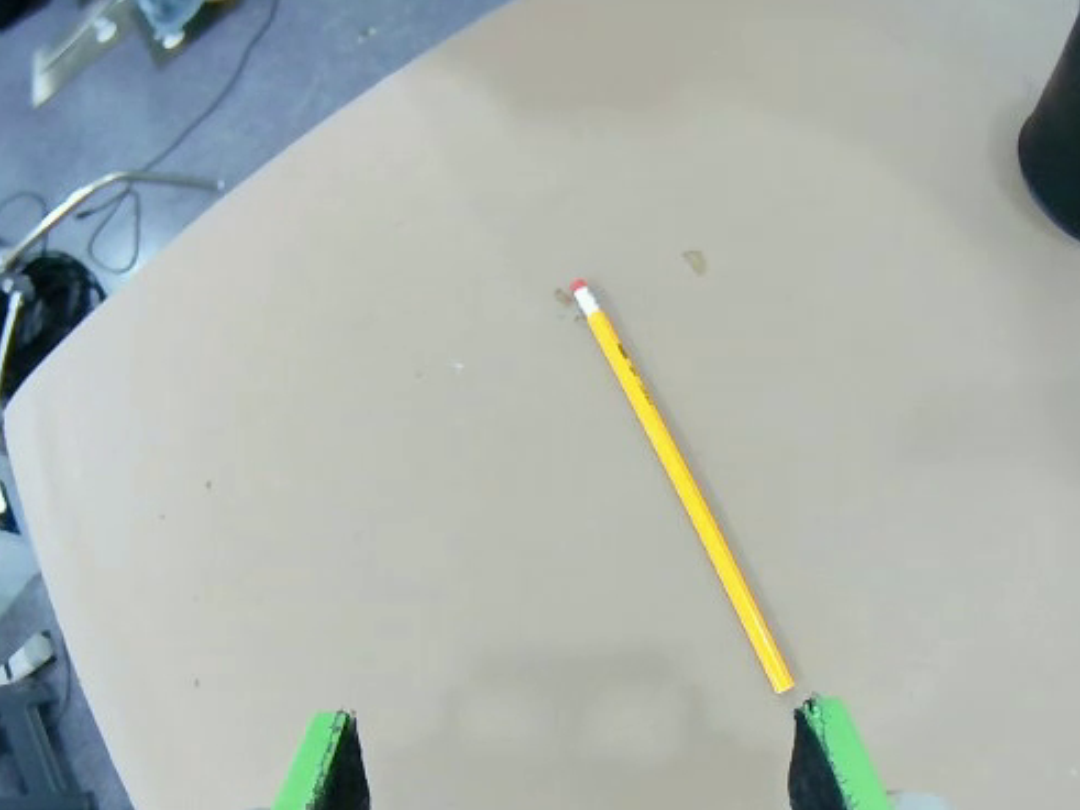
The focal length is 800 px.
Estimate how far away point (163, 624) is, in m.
0.36
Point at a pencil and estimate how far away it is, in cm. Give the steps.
Position in the image: (687, 483)
Opposite edges: (581, 281), (787, 689)
Span in the image = sqrt((787 - 581)**2 + (689 - 281)**2) = 457 px
Physical span ~ 18.5 cm
Depth = focal length * physical span / span in the image = 800 * 18.5 / 457 = 32.4 cm
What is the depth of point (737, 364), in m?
0.31
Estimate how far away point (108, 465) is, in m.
0.38
